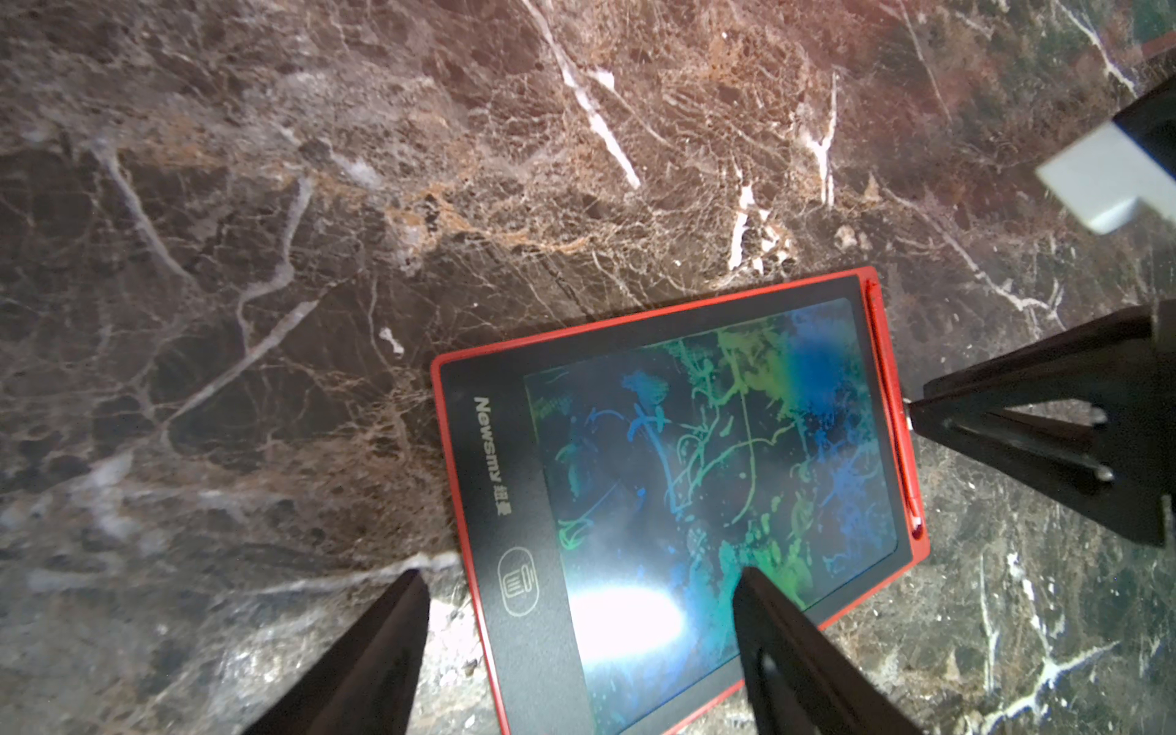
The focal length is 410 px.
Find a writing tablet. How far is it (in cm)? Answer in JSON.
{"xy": [688, 442], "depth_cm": 16.0}
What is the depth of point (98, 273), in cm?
10.2
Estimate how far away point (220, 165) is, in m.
0.113
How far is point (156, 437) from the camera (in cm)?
10.4
